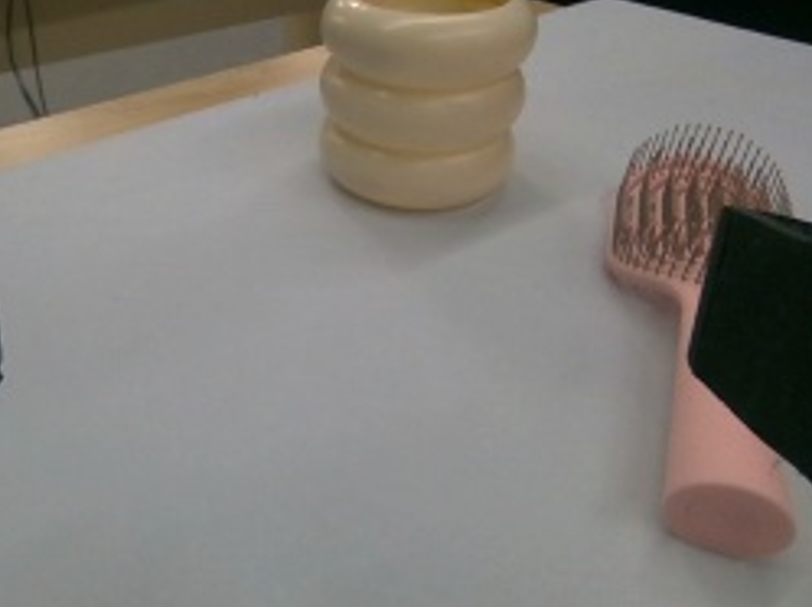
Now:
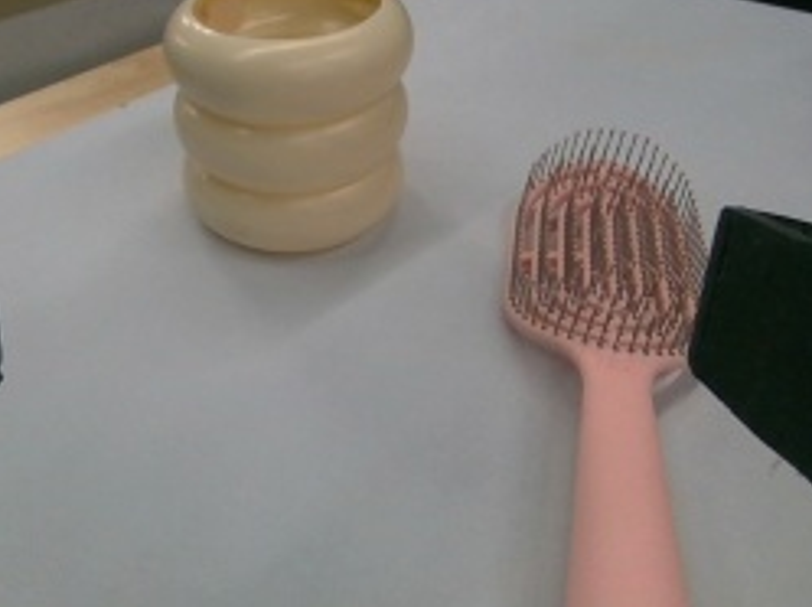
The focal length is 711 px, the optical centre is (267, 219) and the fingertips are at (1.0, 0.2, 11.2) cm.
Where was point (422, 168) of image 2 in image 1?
[528, 159]
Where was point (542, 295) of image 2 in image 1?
[642, 249]
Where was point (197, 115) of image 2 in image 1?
[341, 83]
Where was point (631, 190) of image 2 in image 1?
[724, 179]
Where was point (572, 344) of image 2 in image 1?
[671, 282]
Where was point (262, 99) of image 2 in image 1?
[405, 63]
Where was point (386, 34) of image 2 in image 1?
[514, 22]
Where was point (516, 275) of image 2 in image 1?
[618, 239]
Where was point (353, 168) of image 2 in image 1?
[475, 136]
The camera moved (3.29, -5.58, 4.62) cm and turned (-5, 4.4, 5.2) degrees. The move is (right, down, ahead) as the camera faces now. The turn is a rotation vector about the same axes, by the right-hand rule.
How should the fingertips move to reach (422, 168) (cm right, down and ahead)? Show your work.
Same point in image 1: (528, 159)
Lens distortion: small
Without the rotation = (528, 159) rotated by (5, -4.4, -5.2) degrees = (461, 77)
Shift in y = 77 - 168 = -91 px
Pixels from centre = 77 - 219 = -142 px
Depth = (focal length * move down - pixels from centre * move ahead) / shift = (711 * (-5.58) - (-142) * 4.62) / (-91) = (-3967.38 - (-656.04)) / (-91) = -3311.34 / (-91) = 36.4 cm
Right of the camera = (x - centre x) * depth / focal length = (422 - 267) * 36.4 / 711 = 7.9 cm
Down from the camera = (y - centre y) * depth / focal length = (168 - 219) * 36.4 / 711 = -2.6 cm
Offset = (right, down, depth) - fingertips = (7.9, -2.6, 36.4) - (1.0, 0.2, 11.2) = (6.9, -2.8, 25.2) cm
Between the fingers? no
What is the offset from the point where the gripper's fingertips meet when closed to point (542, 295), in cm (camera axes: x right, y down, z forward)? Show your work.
Same point in image 1: (642, 249)
Lens distortion: small
Without the rotation = (642, 249) rotated by (5, -4.4, -5.2) degrees = (574, 156)
Shift in y = 156 - 295 = -139 px
Pixels from centre = 156 - 219 = -63 px
Depth = (focal length * move down - pixels from centre * move ahead) / shift = (711 * (-5.58) - (-63) * 4.62) / (-139) = (-3967.38 - (-291.06)) / (-139) = -3676.32 / (-139) = 26.4 cm
Right of the camera = (x - centre x) * depth / focal length = (542 - 267) * 26.4 / 711 = 10.2 cm
Down from the camera = (y - centre y) * depth / focal length = (295 - 219) * 26.4 / 711 = 2.8 cm
Offset = (right, down, depth) - fingertips = (10.2, 2.8, 26.4) - (1.0, 0.2, 11.2) = (9.2, 2.6, 15.2) cm
Between the fingers? no
